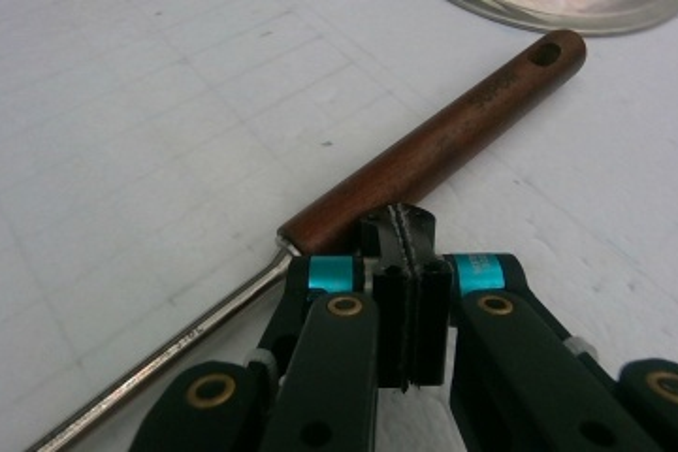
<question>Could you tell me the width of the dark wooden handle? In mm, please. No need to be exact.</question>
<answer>Roughly 17 millimeters.</answer>
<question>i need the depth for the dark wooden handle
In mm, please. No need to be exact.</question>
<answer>Roughly 107 millimeters.</answer>
